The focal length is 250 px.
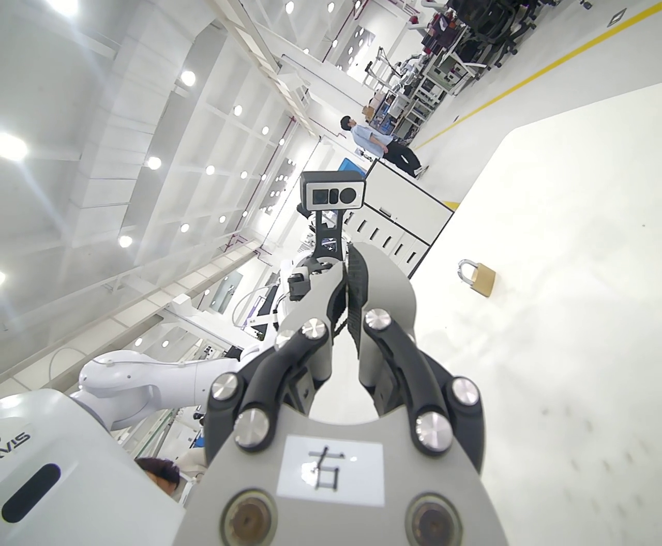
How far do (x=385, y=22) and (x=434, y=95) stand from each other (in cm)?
247.4

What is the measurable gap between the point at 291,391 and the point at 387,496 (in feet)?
0.121

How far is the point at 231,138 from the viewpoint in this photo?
486.5 cm

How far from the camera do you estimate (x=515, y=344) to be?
0.954 ft

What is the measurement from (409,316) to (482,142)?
3097 millimetres

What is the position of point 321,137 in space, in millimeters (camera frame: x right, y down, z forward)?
(-355, -3163, 6281)

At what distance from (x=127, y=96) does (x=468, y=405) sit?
162.36 inches

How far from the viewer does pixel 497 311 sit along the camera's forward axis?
34.5cm

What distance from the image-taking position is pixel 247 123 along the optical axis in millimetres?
5097

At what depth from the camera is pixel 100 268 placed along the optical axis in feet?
11.634

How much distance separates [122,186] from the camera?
10.655 ft

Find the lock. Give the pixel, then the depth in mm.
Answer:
(478, 278), 380 mm

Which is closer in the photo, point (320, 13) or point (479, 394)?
point (479, 394)

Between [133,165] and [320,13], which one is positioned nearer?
[133,165]

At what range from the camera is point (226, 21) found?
3114mm

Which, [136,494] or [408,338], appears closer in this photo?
[408,338]

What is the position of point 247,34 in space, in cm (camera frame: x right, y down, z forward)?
(-124.2, -315.2, 326.0)

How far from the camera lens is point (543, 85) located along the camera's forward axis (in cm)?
194.6
